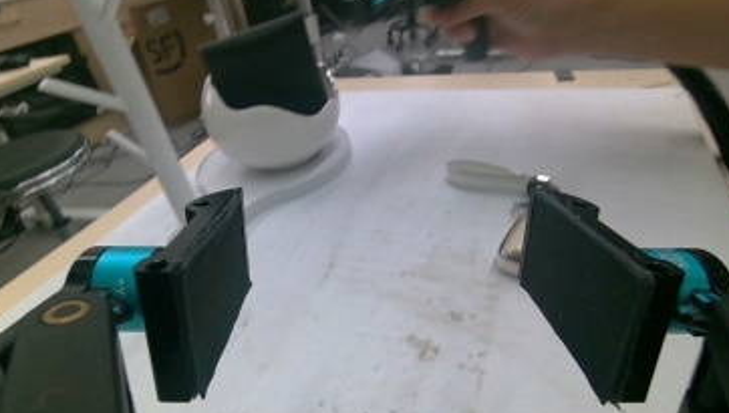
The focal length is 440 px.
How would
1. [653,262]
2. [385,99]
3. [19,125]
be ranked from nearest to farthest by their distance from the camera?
[653,262] → [385,99] → [19,125]

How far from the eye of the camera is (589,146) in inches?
16.37

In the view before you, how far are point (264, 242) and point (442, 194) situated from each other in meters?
0.157

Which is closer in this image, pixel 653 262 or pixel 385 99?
pixel 653 262

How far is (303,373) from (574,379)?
14.4 centimetres

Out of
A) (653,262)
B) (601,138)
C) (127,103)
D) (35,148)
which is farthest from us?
(35,148)

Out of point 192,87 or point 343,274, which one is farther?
point 192,87

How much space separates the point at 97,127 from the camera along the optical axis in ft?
7.655

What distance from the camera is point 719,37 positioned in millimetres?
331

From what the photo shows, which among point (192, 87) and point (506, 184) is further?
point (192, 87)

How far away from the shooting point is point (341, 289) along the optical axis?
0.301 meters

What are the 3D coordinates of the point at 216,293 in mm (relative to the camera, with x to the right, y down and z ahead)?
(-29, 17, 84)

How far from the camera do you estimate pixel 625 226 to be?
12.47 inches

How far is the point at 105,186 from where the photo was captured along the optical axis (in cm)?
195.5

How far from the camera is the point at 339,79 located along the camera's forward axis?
700mm

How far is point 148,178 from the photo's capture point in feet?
6.406

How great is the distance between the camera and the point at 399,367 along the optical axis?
0.797 feet

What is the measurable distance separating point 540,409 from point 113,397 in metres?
0.214

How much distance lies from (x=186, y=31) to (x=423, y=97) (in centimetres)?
207.8

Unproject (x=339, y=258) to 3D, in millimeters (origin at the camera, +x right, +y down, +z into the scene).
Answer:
(-19, 40, 329)

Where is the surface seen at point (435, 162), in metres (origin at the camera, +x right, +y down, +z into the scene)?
(0.069, -0.043, 0.431)

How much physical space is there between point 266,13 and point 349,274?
50.27 inches

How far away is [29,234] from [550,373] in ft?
6.581
